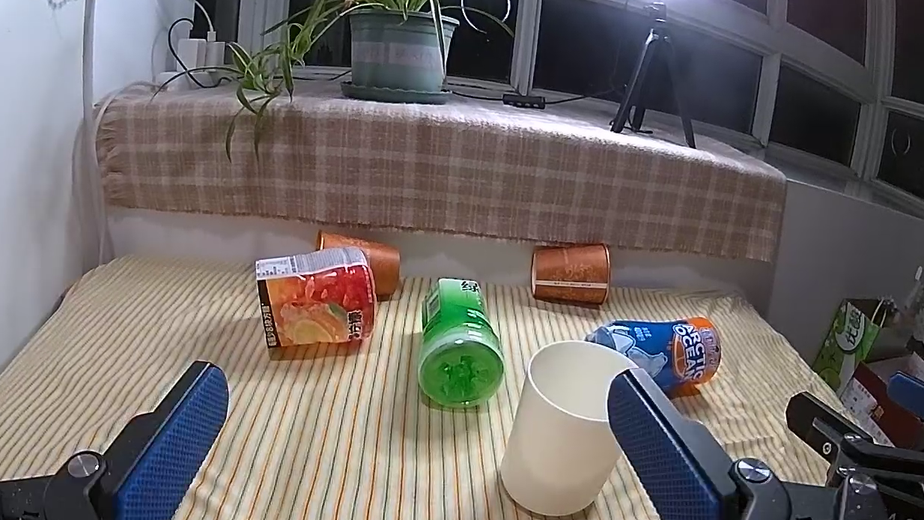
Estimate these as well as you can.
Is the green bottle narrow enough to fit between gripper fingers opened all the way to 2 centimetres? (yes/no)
no
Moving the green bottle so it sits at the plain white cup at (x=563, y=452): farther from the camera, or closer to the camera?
closer
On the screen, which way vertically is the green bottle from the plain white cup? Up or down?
up
